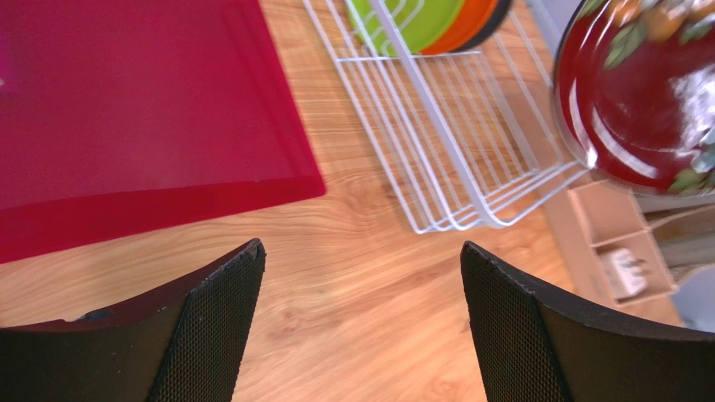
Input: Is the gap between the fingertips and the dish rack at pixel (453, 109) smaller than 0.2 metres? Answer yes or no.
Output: No
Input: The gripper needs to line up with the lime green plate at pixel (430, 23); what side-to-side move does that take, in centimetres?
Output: 6.9 centimetres right
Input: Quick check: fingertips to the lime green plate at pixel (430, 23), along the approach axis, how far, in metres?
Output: Approx. 0.302 metres
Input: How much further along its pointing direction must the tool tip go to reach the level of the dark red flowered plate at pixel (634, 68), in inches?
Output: Approx. 4.7 inches
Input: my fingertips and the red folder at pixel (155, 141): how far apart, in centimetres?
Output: Approx. 20.5 centimetres
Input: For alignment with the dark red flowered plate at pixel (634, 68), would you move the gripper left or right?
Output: Right
